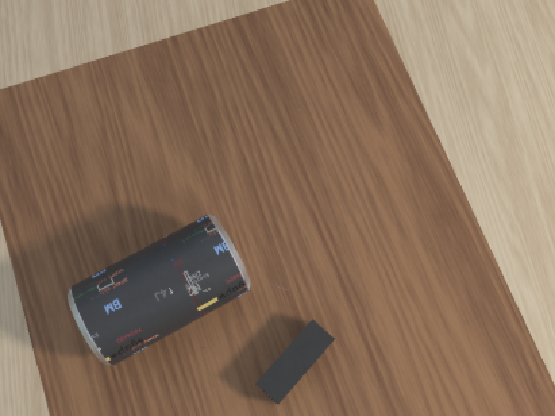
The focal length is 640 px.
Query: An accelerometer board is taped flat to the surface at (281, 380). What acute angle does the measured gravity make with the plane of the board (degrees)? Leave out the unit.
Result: 90
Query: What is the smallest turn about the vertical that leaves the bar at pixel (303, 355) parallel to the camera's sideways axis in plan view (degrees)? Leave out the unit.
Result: 48
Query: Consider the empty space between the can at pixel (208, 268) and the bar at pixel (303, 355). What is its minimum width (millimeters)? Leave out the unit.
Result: 50
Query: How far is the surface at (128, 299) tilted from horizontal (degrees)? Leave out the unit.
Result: 5
